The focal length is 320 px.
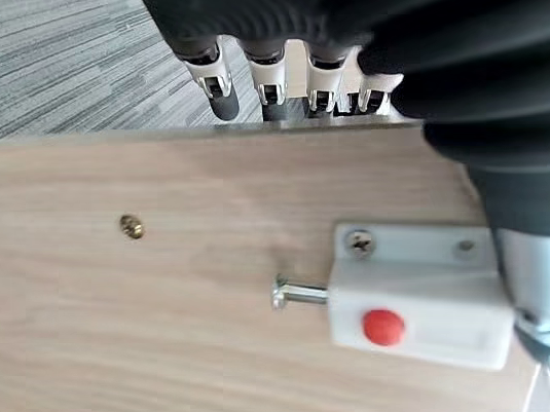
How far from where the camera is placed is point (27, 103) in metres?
0.76

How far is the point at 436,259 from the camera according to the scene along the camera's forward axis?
86mm

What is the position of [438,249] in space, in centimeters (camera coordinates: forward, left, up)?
(8.5, -4.5, -1.2)

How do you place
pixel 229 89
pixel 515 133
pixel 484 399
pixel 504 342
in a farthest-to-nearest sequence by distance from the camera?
pixel 229 89
pixel 484 399
pixel 504 342
pixel 515 133

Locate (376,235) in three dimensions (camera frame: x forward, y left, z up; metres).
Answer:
(0.090, -0.029, -0.009)

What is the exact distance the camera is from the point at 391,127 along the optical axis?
83 mm

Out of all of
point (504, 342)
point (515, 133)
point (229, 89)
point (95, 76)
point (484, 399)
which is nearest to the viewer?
point (515, 133)

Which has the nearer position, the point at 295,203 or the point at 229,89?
the point at 295,203

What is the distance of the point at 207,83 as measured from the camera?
15.3 centimetres

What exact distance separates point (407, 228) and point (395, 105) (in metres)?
0.04

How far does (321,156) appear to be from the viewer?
9.2 centimetres

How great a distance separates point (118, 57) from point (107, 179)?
1.02m

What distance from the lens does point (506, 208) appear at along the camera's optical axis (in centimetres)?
5.9

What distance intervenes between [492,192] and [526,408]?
96mm

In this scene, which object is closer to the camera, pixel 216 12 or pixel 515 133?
pixel 515 133

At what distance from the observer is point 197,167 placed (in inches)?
4.18

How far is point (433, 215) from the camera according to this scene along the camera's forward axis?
3.38 inches

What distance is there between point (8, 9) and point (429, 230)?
38.43 inches

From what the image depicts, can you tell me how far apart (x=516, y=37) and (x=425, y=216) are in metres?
0.05

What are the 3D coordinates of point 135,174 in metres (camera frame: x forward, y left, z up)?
(0.113, 0.047, 0.011)

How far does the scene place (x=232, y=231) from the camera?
0.359ft

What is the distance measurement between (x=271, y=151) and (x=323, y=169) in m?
0.02

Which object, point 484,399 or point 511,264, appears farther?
point 484,399
